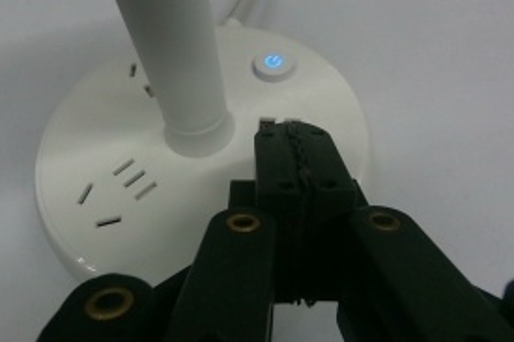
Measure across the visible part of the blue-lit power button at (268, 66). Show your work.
Actual span: about 1.5 cm
Opposite edges: (255, 66), (294, 66)
Apparent span = 294 - 255 = 39 px
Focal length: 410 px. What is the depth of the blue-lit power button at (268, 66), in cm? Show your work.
Depth = focal length * actual span / apparent span = 410 * 1.5 / 39 = 15.8 cm
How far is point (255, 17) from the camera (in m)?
0.223
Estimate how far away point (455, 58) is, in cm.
19.6
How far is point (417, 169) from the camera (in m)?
0.162
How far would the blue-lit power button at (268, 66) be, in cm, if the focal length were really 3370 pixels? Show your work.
Depth = focal length * actual span / apparent span = 3370 * 1.5 / 39 = 129.6 cm
